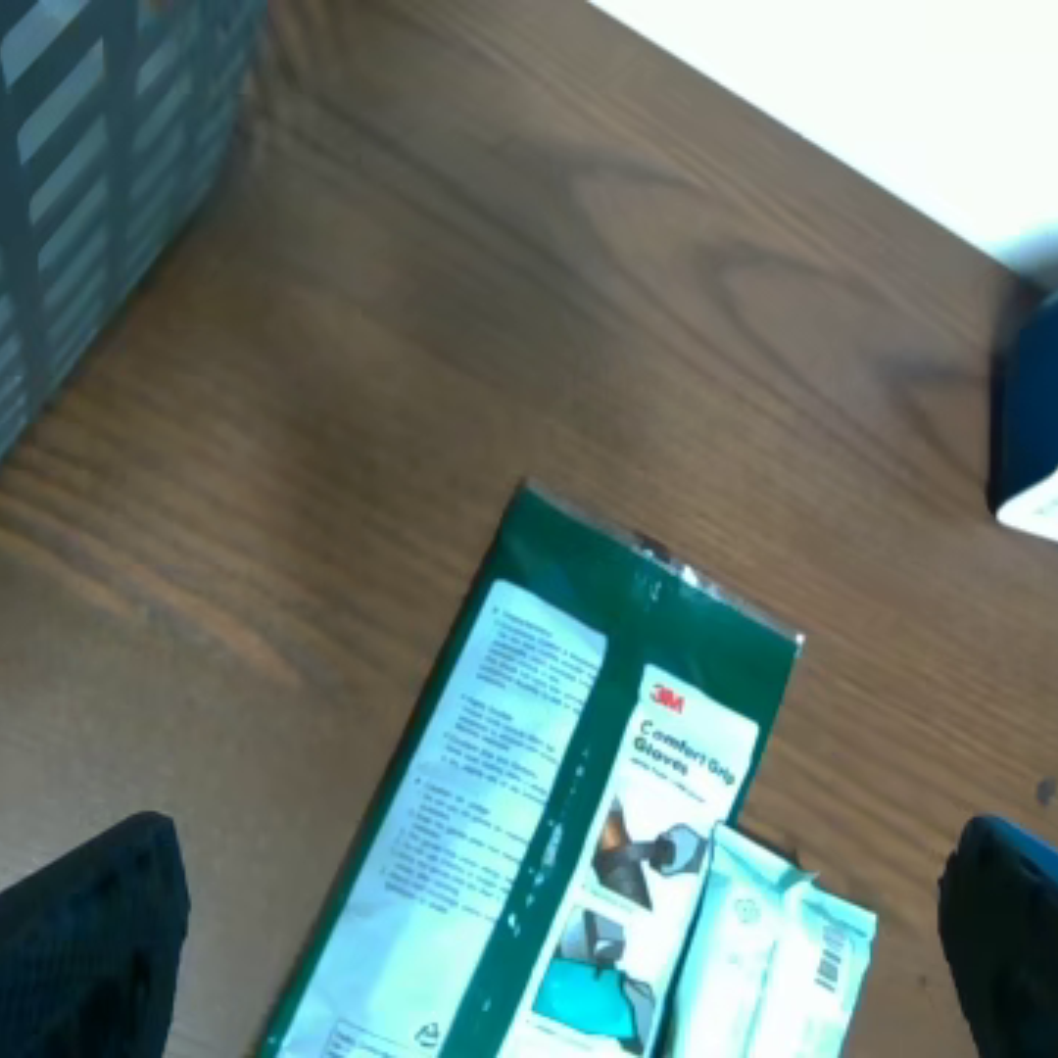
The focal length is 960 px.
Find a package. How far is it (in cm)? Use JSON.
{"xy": [506, 915], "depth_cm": 33.6}
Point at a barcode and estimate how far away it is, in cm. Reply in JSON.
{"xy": [833, 930], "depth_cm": 38.0}
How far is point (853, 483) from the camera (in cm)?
45.5
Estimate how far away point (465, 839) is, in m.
0.339
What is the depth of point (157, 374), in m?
0.351
